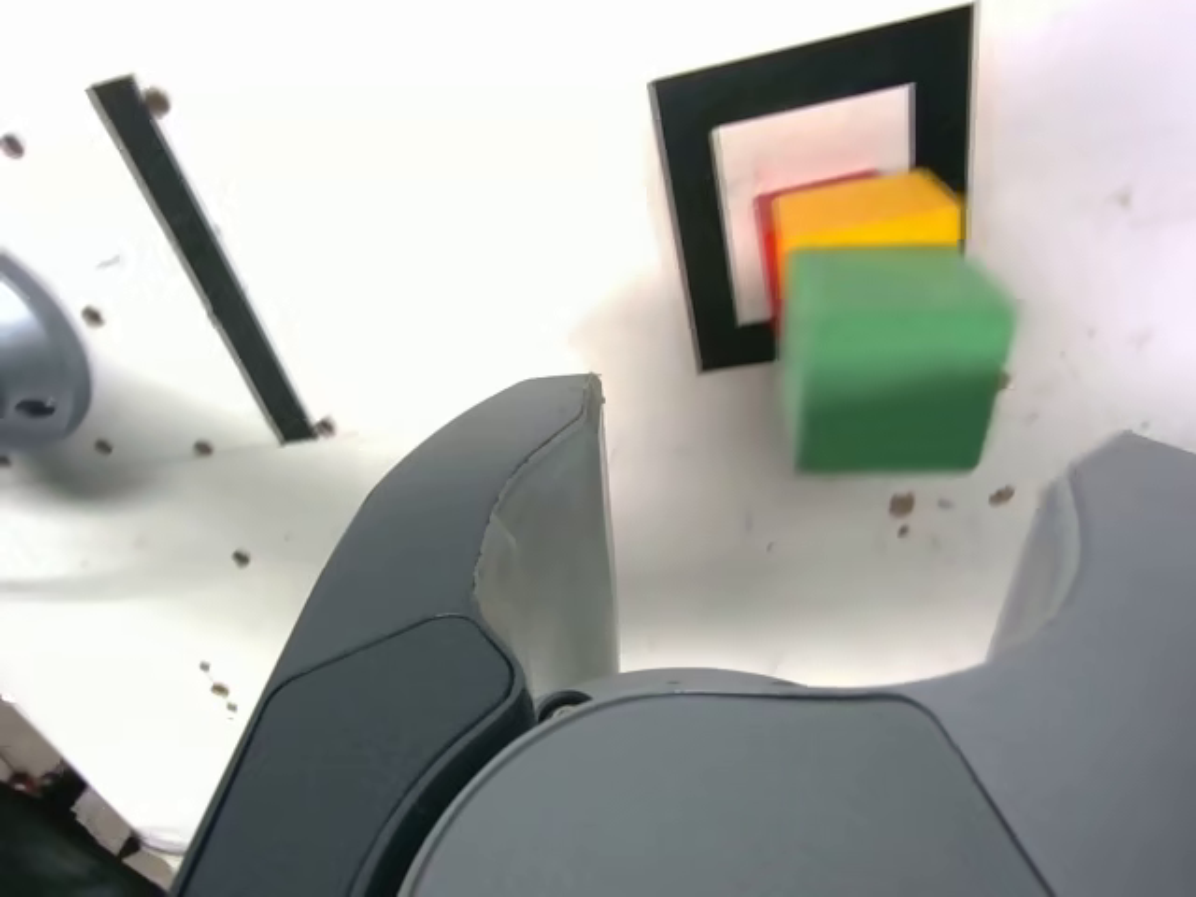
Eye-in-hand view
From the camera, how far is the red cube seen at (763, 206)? 24.6 centimeters
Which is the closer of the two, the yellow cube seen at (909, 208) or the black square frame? the yellow cube
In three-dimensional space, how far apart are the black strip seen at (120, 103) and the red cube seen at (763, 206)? 22.7 centimeters
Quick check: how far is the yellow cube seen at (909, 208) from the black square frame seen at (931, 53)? 7.7 centimeters
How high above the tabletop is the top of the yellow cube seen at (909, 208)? 7.8 centimeters
